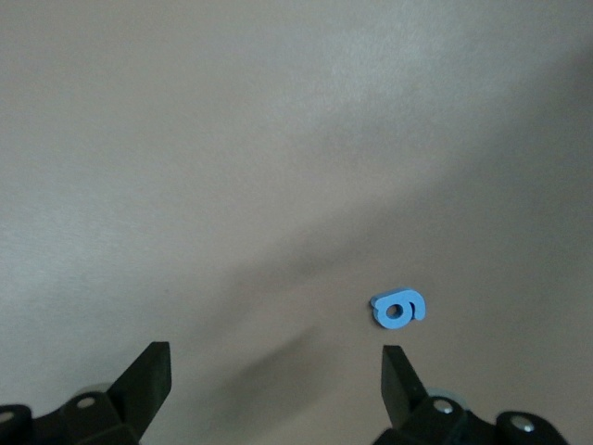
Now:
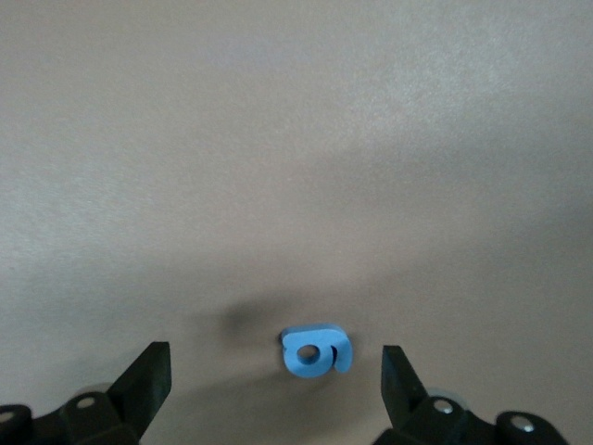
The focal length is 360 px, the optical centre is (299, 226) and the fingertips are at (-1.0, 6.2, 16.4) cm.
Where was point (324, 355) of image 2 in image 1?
[405, 309]
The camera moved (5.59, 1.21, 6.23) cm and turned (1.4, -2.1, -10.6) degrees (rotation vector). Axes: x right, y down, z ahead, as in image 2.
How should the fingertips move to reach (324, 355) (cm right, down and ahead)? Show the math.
In image 1: (405, 309)
Lens distortion: small
With the camera's turn undone = (405, 309) rotated by (-1.4, 2.1, 10.6) degrees = (402, 339)
Disparity in x = 402 - 324 = 78 px
Pixels from centre = 402 - 299 = 103 px
Depth = (focal length × move right - pixels from centre × move ahead) / disparity = (360 × 5.59 - 103 × 6.23) / 78 = (2012.4 - 641.69) / 78 = 1370.71 / 78 = 17.6 cm
Right of the camera = (x - centre x) × depth / focal length = (324 - 299) × 17.6 / 360 = 1.2 cm
Down from the camera = (y - centre y) × depth / focal length = (355 - 226) × 17.6 / 360 = 6.3 cm
Offset = (right, down, depth) - fingertips = (1.2, 6.3, 17.6) - (-1.0, 6.2, 16.4) = (2.2, 0.1, 1.2) cm
If I closed now, would that point be between the fingertips? maybe
